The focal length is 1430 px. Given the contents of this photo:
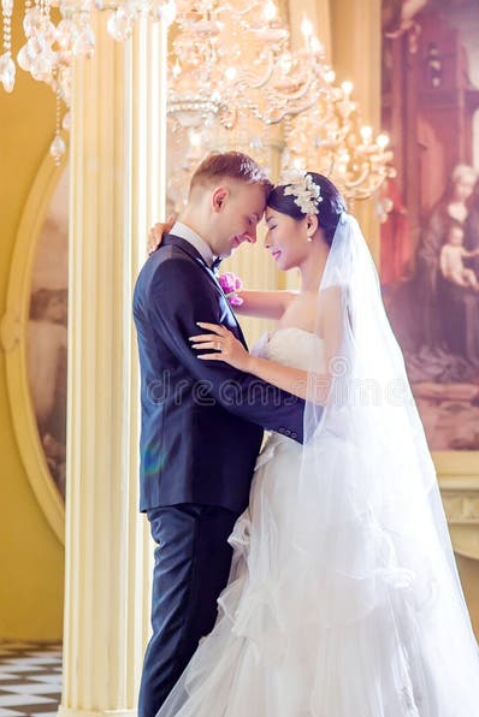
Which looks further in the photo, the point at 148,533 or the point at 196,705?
the point at 148,533

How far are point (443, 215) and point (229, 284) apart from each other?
6.56 m

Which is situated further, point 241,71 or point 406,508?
point 241,71

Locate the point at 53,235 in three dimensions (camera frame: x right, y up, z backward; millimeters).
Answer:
(-1330, 883, -10325)

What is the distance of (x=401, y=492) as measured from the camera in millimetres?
3724

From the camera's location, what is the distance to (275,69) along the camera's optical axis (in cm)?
690

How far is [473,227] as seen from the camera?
10437mm

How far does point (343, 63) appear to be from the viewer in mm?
10782

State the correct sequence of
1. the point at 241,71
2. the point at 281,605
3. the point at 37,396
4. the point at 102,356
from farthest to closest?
the point at 37,396 → the point at 241,71 → the point at 102,356 → the point at 281,605

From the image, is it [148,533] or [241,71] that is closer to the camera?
[148,533]

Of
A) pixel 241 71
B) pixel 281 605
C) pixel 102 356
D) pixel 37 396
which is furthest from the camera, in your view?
pixel 37 396

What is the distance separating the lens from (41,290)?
33.8ft

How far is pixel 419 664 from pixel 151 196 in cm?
221

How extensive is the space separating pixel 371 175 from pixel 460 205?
1639mm

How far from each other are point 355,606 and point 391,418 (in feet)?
1.83

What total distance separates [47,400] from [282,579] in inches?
270

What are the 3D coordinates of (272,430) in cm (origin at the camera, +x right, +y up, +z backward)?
(9, -19, -376)

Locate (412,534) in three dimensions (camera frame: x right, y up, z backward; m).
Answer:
(0.45, -0.46, -3.68)

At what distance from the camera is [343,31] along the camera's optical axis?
10770 millimetres

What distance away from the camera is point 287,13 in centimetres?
976

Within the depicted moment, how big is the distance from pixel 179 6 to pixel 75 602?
3293 millimetres

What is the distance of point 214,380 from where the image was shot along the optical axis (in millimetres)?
3669

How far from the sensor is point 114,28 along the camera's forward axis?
442cm
